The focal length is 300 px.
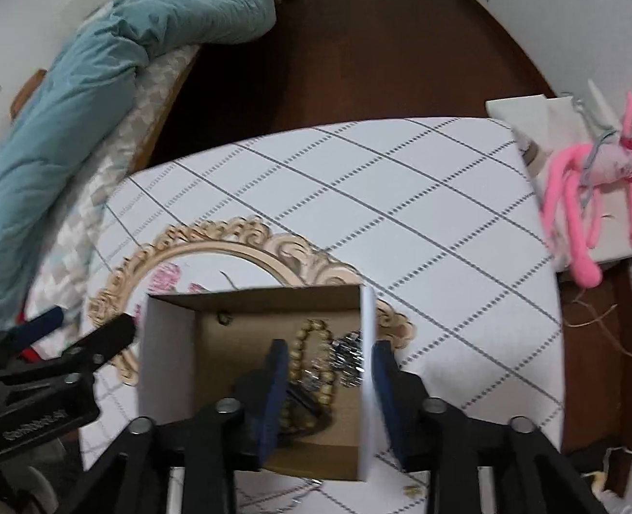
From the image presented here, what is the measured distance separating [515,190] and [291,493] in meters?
0.340

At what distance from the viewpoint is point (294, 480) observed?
0.201 meters

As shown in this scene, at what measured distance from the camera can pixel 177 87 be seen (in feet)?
2.022

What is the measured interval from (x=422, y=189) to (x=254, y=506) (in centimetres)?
33.3

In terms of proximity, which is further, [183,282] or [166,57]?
[166,57]

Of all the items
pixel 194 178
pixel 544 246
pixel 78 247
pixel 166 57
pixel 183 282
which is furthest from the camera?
pixel 166 57

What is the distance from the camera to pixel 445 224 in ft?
0.788

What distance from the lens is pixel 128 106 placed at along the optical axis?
1.514 feet

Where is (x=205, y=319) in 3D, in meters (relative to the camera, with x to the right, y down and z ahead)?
(-0.106, 0.058, 0.269)

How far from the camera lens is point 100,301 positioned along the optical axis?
0.327 metres

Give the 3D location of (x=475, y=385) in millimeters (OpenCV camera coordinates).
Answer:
(122, 98, 192)

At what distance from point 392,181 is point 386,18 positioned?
134.4 centimetres

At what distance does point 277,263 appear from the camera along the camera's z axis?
27.0 cm

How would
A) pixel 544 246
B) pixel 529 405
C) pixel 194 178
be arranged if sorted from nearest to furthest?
1. pixel 529 405
2. pixel 544 246
3. pixel 194 178

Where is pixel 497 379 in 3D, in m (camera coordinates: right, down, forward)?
(0.140, 0.094, 0.188)

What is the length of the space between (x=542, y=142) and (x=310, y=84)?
31.92 inches

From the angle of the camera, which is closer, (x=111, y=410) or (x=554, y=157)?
(x=111, y=410)

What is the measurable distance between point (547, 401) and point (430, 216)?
191 millimetres

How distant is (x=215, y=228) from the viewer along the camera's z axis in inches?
11.95

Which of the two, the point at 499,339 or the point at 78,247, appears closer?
the point at 499,339

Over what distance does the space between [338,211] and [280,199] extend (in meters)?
0.062

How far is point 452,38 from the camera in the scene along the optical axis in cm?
91.2

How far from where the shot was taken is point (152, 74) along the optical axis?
523 millimetres
